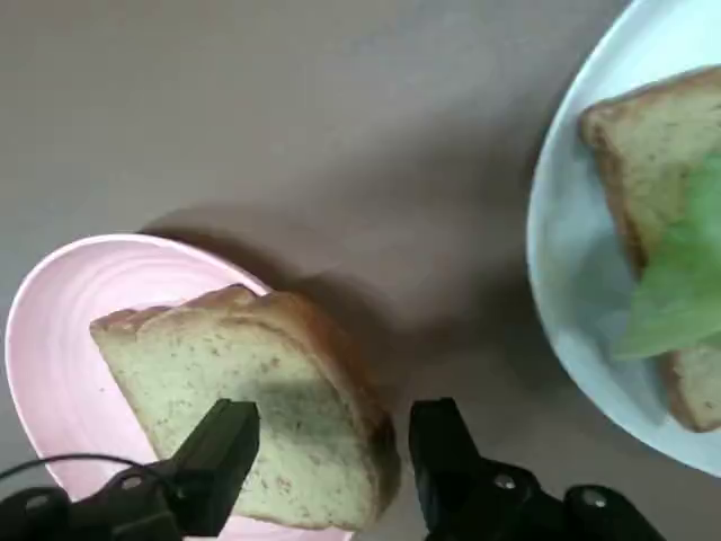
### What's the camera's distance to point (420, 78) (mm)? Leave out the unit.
158

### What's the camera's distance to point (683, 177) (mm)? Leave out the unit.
125

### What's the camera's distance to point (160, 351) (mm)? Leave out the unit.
185

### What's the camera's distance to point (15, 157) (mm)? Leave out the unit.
219

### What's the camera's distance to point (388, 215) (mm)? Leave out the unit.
177

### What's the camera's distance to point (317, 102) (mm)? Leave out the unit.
170

